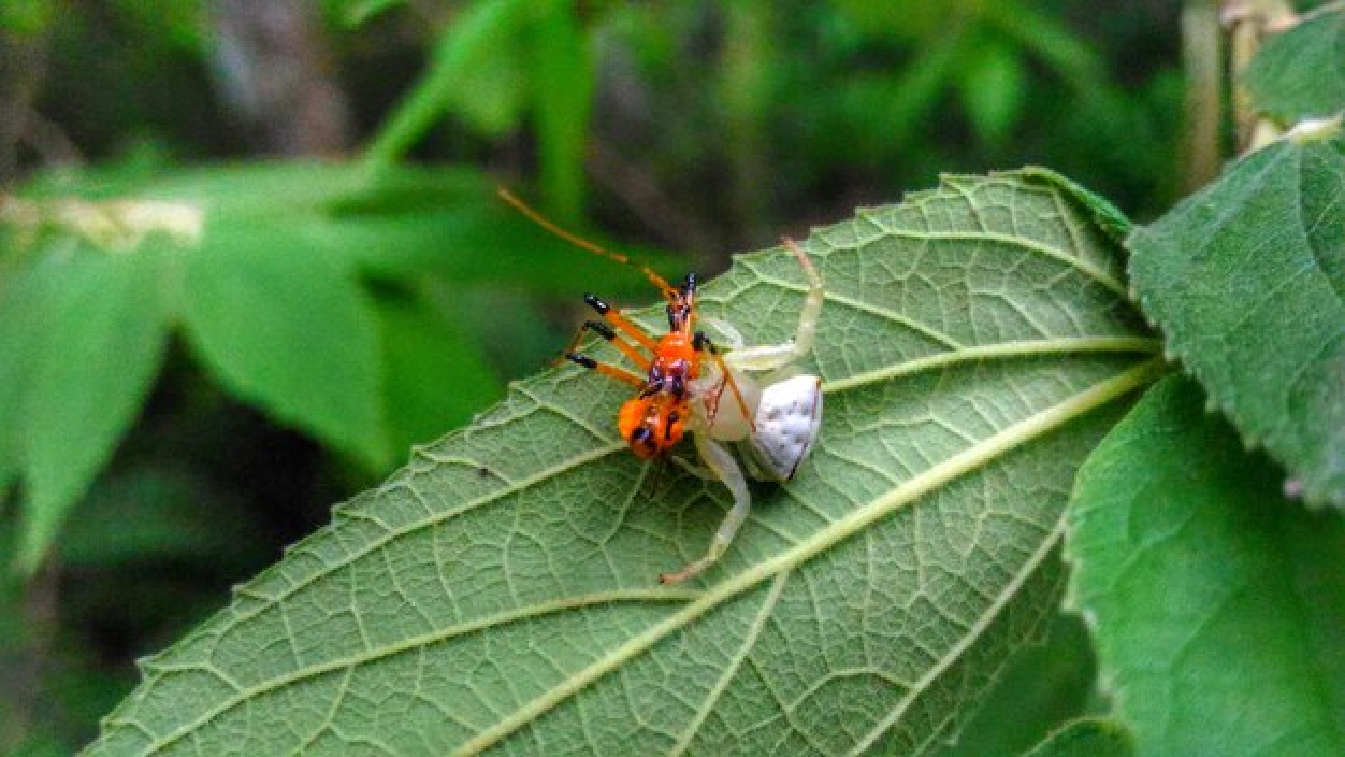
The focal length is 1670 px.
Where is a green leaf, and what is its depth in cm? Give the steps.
Position in the image: (1260, 304)
Edges: (1238, 162), (1311, 502)
Span in pixels = sqrt((1311 - 1238)^2 + (502 - 162)^2) = 348 px
Actual span: about 1.7 cm
Distance from the camera = focal length * actual span / span in pixels = 1670 * 1.7 / 348 = 8.2 cm
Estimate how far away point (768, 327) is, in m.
0.090
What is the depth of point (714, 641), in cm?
8.4
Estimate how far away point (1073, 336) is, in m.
0.089
